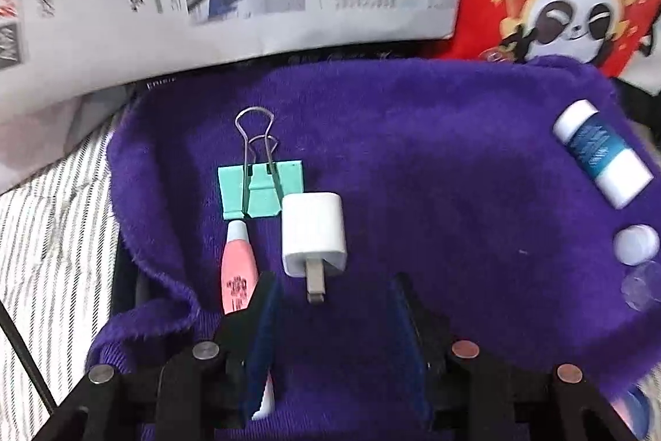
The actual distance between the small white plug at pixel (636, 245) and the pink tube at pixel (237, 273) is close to 22.3 cm.
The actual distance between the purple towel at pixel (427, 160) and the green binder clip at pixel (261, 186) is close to 9.7 cm.
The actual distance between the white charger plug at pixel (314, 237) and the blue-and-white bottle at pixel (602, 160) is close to 19.1 cm.
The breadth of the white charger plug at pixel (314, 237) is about 2.6 cm.
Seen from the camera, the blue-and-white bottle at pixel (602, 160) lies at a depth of 18.2 cm.
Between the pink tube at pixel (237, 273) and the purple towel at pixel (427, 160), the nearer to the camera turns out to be the pink tube.
